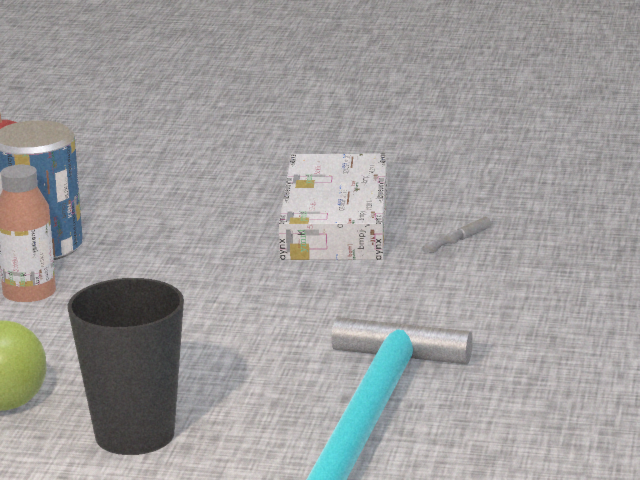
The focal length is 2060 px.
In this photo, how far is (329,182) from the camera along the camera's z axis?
1.898m

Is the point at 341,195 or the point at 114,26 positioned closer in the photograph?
the point at 341,195

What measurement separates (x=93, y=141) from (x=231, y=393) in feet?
1.851

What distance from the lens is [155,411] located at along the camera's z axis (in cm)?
151.3

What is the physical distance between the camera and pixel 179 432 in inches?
61.23

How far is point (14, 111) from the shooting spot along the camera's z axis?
2187 mm

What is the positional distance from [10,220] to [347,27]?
0.775 metres

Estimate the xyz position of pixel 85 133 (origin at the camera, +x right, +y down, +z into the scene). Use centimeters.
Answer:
(-24.1, -11.0, 212.3)

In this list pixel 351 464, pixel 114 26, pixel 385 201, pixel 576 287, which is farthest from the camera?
pixel 114 26

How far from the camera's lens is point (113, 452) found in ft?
5.015

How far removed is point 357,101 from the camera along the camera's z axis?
86.22 inches

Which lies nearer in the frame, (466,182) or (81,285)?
(81,285)

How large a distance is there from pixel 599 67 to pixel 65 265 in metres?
0.722

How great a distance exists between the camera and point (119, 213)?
1934mm

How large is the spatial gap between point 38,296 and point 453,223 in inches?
15.40

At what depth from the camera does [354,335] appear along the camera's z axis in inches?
65.03

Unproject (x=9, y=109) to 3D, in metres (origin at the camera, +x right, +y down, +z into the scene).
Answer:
(-0.330, -0.139, 2.192)
